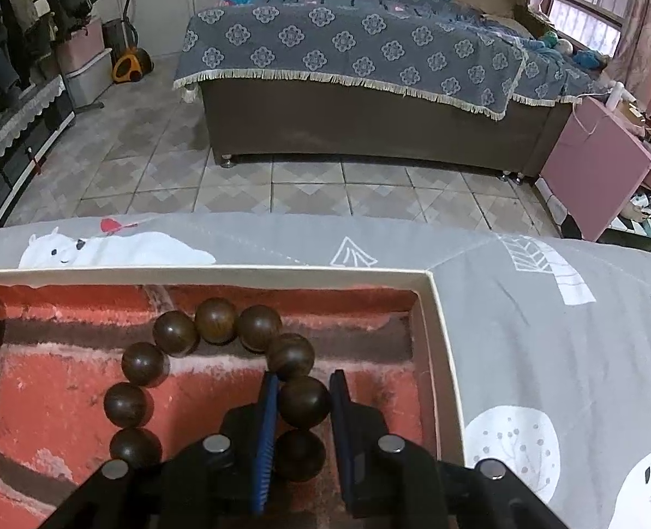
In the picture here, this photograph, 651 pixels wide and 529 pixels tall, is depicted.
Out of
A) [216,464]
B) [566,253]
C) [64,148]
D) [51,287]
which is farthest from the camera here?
[64,148]

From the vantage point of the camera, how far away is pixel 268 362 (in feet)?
0.412

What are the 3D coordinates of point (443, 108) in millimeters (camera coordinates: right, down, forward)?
(493, -647, 1223)

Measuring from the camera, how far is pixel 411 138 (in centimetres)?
136.4

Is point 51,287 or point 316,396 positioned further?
point 51,287

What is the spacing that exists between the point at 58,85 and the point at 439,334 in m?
2.535

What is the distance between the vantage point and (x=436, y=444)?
11.2 centimetres

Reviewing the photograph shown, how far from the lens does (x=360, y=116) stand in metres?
1.260

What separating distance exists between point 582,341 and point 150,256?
256 millimetres

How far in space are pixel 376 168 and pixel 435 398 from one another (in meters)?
1.464

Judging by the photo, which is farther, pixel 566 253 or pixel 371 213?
pixel 371 213

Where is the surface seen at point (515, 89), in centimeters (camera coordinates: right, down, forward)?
(80.4, -74.5, 111.1)

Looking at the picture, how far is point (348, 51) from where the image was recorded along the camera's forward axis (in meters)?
1.014

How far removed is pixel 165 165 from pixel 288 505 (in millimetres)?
1602

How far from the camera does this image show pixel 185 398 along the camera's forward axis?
12.6 centimetres

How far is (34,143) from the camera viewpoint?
4.396 feet

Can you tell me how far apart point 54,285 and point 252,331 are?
0.110 meters

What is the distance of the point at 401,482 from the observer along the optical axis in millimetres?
59

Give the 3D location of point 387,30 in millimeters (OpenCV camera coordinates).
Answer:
(230, -820, 957)

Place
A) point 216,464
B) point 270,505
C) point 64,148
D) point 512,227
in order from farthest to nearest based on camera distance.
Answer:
1. point 64,148
2. point 512,227
3. point 270,505
4. point 216,464

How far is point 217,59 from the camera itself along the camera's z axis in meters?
0.971

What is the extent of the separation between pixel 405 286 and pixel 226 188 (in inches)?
51.38

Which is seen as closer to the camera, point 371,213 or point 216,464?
point 216,464
